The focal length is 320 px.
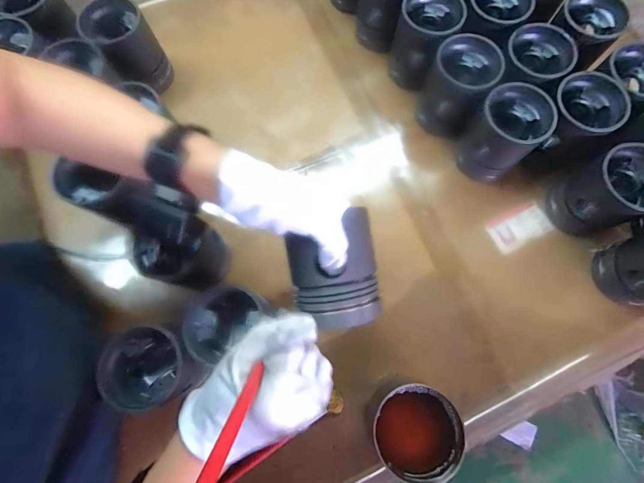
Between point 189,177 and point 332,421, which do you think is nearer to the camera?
point 189,177

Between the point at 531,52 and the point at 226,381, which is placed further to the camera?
the point at 531,52

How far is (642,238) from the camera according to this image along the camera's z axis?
0.418 m

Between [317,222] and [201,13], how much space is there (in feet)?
1.827

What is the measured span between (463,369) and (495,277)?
0.140m

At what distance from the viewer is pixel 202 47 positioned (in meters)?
0.577

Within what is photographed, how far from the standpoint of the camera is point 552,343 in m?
0.445

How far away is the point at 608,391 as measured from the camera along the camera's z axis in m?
1.213

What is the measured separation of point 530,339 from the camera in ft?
1.475

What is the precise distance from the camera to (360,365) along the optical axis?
0.460 meters

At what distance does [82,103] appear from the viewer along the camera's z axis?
0.270 meters

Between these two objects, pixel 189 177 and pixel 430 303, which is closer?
pixel 189 177

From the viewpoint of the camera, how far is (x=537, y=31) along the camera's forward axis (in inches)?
18.09

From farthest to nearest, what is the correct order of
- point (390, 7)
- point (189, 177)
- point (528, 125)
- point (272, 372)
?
point (390, 7), point (528, 125), point (189, 177), point (272, 372)

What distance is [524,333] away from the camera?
0.452 m

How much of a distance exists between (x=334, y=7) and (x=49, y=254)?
0.630 m

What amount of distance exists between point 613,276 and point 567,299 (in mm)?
64

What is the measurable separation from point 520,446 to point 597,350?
1.023 meters

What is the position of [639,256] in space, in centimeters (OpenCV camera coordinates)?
(40.4, 1.9, 41.0)

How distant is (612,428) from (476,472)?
56.3cm

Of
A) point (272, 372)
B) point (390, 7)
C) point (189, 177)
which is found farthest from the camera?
point (390, 7)

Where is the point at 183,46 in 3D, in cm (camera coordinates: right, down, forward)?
(-25.0, -35.2, 58.4)

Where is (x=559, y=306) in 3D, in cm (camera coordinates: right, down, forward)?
(33.9, 9.3, 46.0)
